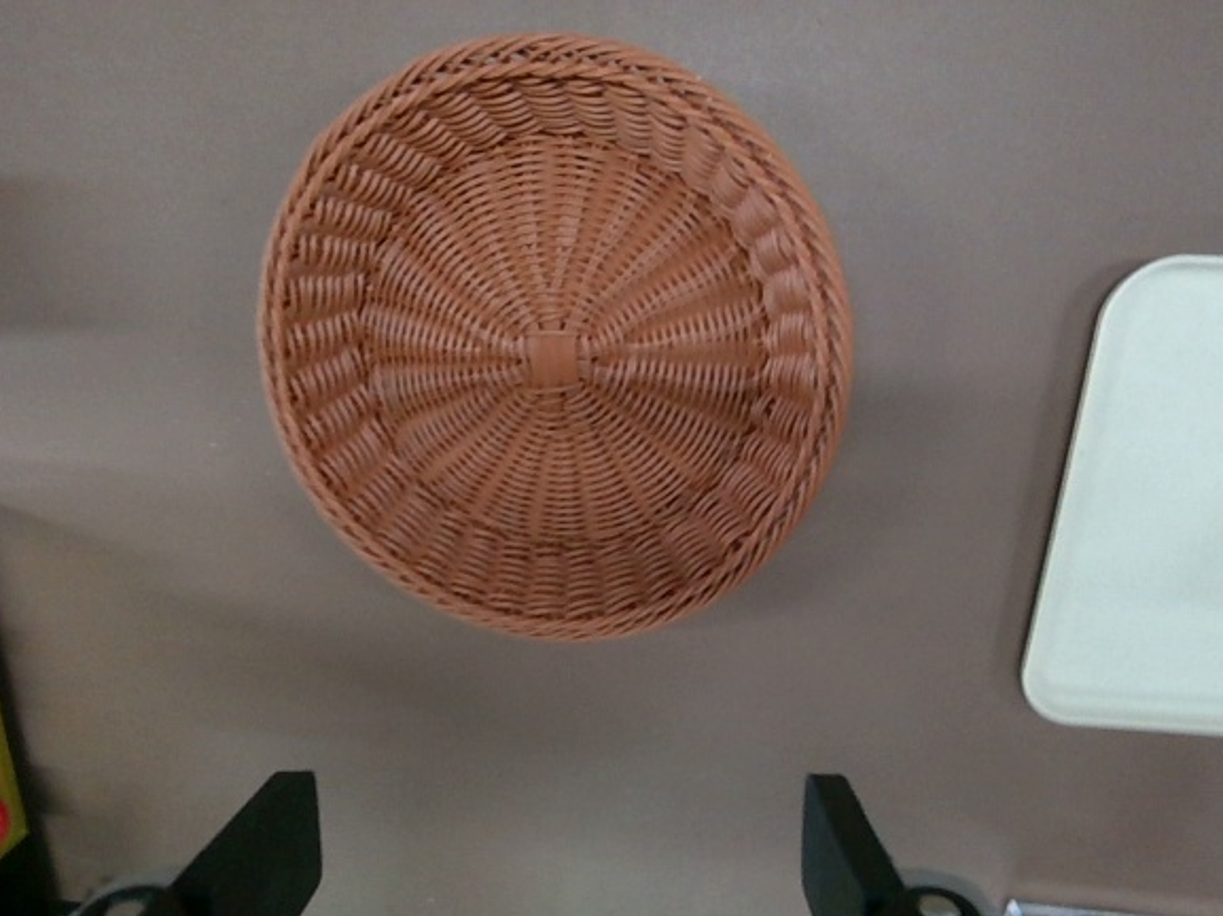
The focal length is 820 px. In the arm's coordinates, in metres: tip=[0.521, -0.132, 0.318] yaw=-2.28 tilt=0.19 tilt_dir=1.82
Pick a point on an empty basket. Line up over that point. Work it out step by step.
Empty basket: pixel (556, 340)
Spot straight below the gripper: (664, 440)
Error right in the picture ≈ -0.058 m
Error up in the picture ≈ 0.054 m
Picture right, in the arm's axes = (cos(yaw), sin(yaw)) = (cos(-2.28), sin(-2.28)) = (-0.651, -0.759)
Picture up, in the arm's axes = (-sin(yaw), cos(yaw)) = (0.759, -0.651)
Move = error right × picture right + error up × picture up = -0.058 × (-0.651, -0.759) + 0.054 × (0.759, -0.651) = (0.079, 0.009) m
Target = tip + move = (0.521, -0.132) + (0.079, 0.009) = (0.600, -0.123) m
Distance to move = √(0.079² + 0.009²) = 0.080 m
Lined up before moving (within 0.02 m)? 0.080 ≥ 0.02, so no
